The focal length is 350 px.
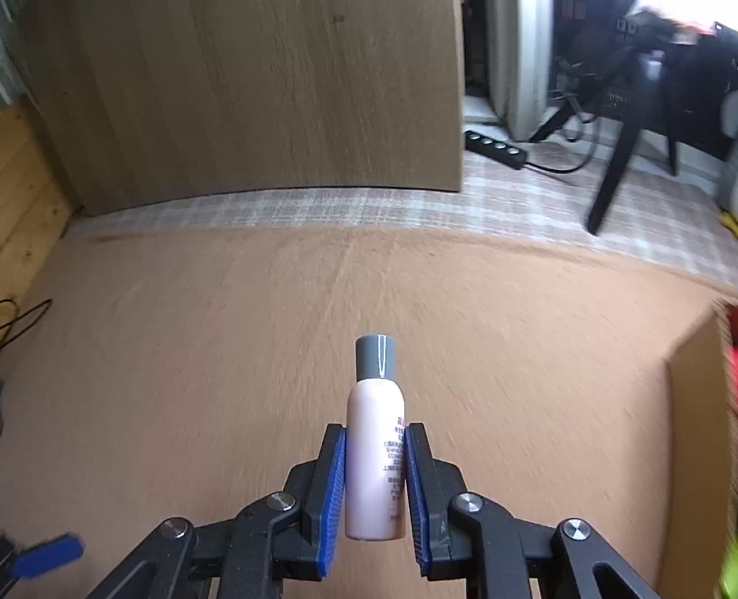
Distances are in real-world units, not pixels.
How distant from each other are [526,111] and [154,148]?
1.335 ft

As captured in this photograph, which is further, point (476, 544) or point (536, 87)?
point (536, 87)

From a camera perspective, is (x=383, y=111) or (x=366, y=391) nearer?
(x=366, y=391)

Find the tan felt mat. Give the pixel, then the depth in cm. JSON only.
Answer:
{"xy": [171, 359], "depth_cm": 24.0}

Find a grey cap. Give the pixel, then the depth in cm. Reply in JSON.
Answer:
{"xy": [375, 356], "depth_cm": 12.0}

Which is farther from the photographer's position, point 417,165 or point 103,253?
point 103,253

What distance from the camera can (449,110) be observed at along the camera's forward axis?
238 mm

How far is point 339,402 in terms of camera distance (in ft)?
0.647

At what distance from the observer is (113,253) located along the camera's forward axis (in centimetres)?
35.3

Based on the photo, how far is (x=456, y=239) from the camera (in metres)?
0.251

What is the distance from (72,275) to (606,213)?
1.986 feet

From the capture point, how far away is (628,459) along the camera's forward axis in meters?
0.142

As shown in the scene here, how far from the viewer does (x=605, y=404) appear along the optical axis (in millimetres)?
164

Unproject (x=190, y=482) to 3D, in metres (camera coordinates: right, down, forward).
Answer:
(-0.115, 0.112, 0.182)

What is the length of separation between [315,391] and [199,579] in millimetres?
150

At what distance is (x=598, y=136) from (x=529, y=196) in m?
0.153

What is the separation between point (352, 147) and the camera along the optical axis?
0.941 feet

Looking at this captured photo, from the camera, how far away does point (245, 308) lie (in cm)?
25.1

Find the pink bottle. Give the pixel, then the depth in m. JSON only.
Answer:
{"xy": [375, 455], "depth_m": 0.098}

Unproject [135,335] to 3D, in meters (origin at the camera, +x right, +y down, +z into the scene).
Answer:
(-0.207, 0.026, 0.263)

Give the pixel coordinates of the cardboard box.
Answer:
(699, 404)
